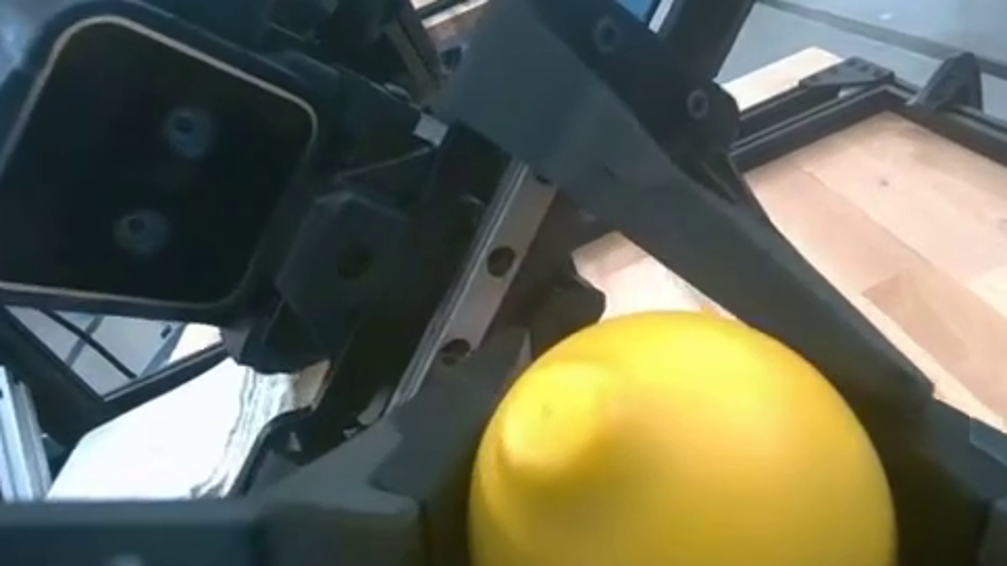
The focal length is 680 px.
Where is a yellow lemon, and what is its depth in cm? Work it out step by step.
Location: (683, 515)
Endpoints: (475, 472), (881, 472)
Apparent size = 881 − 475 = 406 px
Physical size ≈ 4.2 cm
Distance = focal length × physical size ÷ apparent size = 680 × 4.2 ÷ 406 = 7.0 cm
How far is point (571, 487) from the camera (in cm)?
6.6
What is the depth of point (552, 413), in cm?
6.9
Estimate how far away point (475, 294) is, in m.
0.131
